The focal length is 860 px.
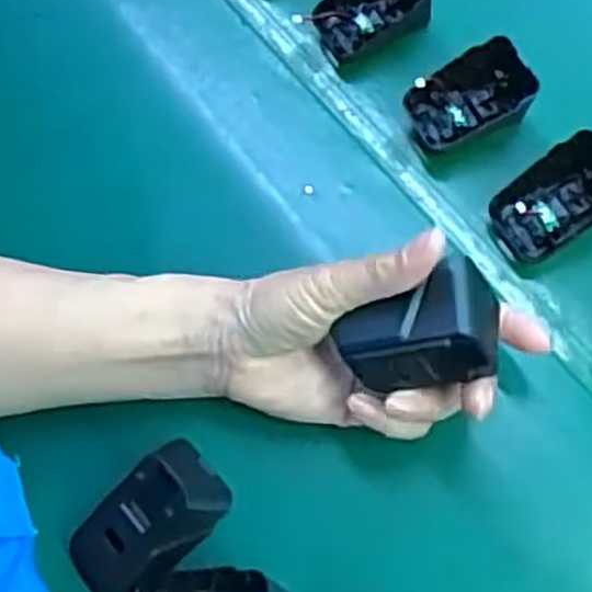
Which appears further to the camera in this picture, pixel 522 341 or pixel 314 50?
pixel 314 50

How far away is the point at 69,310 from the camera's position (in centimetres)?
41.3

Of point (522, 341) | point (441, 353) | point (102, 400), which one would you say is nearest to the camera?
point (441, 353)

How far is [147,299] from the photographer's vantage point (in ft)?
1.35

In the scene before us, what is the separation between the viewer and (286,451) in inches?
17.25

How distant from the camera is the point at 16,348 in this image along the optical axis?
0.41 metres

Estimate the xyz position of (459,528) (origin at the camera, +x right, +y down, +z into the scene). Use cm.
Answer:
(7.7, 10.7, 42.3)

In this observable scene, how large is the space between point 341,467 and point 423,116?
0.19 metres

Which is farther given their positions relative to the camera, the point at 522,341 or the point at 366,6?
the point at 366,6

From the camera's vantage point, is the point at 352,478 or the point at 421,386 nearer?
the point at 421,386

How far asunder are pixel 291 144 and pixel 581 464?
8.93 inches

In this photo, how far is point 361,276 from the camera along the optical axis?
14.12 inches

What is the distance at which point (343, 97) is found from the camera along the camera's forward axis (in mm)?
492

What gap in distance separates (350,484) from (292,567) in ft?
0.15

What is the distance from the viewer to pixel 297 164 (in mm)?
484

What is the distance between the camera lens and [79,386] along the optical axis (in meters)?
0.42

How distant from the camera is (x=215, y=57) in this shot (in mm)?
523

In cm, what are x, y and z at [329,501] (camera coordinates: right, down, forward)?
(1.7, 9.5, 43.2)

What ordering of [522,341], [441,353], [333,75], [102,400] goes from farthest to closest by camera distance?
[333,75], [102,400], [522,341], [441,353]

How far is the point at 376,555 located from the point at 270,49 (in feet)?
0.93

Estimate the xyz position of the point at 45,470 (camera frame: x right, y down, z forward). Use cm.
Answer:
(-11.8, 8.0, 43.9)

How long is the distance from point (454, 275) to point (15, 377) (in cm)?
20.5

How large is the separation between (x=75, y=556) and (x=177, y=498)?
2.34 inches
